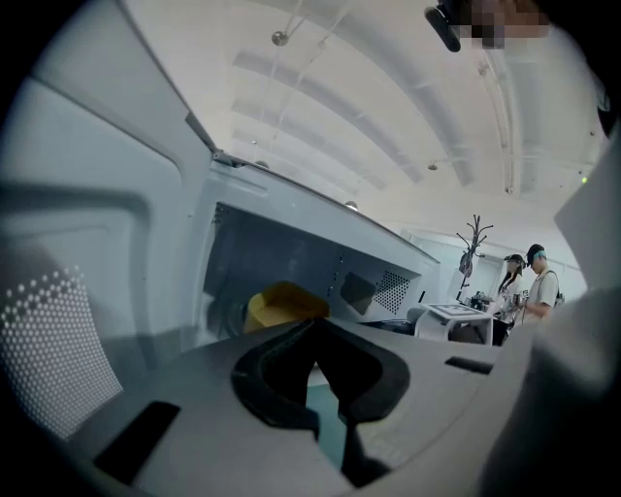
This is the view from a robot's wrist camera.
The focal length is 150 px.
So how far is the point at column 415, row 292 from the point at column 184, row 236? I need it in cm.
29.3 centimeters.
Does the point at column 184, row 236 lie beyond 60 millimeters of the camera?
Yes.
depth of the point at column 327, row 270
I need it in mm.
430 millimeters.
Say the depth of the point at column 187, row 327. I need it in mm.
95 millimeters.
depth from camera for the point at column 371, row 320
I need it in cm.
26.4 centimeters.
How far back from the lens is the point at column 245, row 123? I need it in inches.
128.7 inches.
